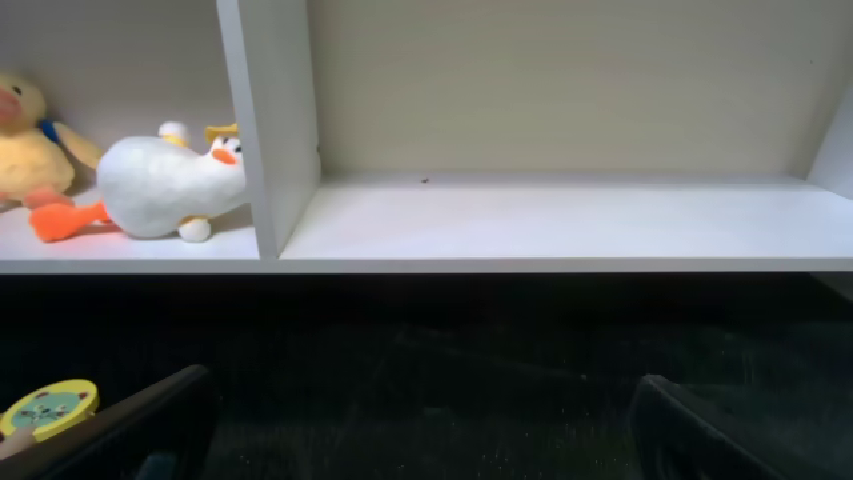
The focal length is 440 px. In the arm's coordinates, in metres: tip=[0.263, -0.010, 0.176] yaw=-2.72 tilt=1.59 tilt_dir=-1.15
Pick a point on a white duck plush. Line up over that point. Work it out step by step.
White duck plush: pixel (167, 184)
Going straight down, the gripper lands: below the image
Offset right in the image ≈ -0.191 m
Offset up in the image ≈ 0.220 m
Image right, in the arm's axes = (cos(yaw), sin(yaw)) = (cos(-2.72), sin(-2.72)) = (-0.912, -0.409)
Image up, in the arm's axes = (-sin(yaw), cos(yaw)) = (0.409, -0.912)
Move = offset right × image right + offset up × image up = -0.191 × (-0.912, -0.409) + 0.220 × (0.409, -0.912) = (0.264, -0.123) m
Target = tip + move = (0.263, -0.010) + (0.264, -0.123) = (0.527, -0.133) m
Distance to move = √(0.264² + (-0.123)²) = 0.291 m
Already lined up (within 0.02 m)? 0.291 ≥ 0.02, so no
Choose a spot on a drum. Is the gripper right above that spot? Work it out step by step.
Drum: pixel (49, 406)
Going straight down, the gripper lands: below the image
Offset right in the image ≈ -0.248 m
Offset up in the image ≈ 0.123 m
Image right, in the arm's axes = (cos(yaw), sin(yaw)) = (cos(-2.72), sin(-2.72)) = (-0.912, -0.409)
Image up, in the arm's axes = (-sin(yaw), cos(yaw)) = (0.409, -0.912)
Move = offset right × image right + offset up × image up = -0.248 × (-0.912, -0.409) + 0.123 × (0.409, -0.912) = (0.276, -0.011) m
Target = tip + move = (0.263, -0.010) + (0.276, -0.011) = (0.539, -0.021) m
Distance to move = √(0.276² + (-0.011)²) = 0.276 m
Lined up (within 0.02 m)? 0.276 ≥ 0.02, so no
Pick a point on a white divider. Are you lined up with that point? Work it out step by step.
White divider: pixel (273, 134)
Going straight down, the gripper lands: below the image
Offset right in the image ≈ -0.114 m
Offset up in the image ≈ 0.241 m
Image right, in the arm's axes = (cos(yaw), sin(yaw)) = (cos(-2.72), sin(-2.72)) = (-0.912, -0.409)
Image up, in the arm's axes = (-sin(yaw), cos(yaw)) = (0.409, -0.912)
Move = offset right × image right + offset up × image up = -0.114 × (-0.912, -0.409) + 0.241 × (0.409, -0.912) = (0.203, -0.173) m
Target = tip + move = (0.263, -0.010) + (0.203, -0.173) = (0.466, -0.183) m
Distance to move = √(0.203² + (-0.173)²) = 0.267 m
Lined up (within 0.02 m)? 0.267 ≥ 0.02, so no
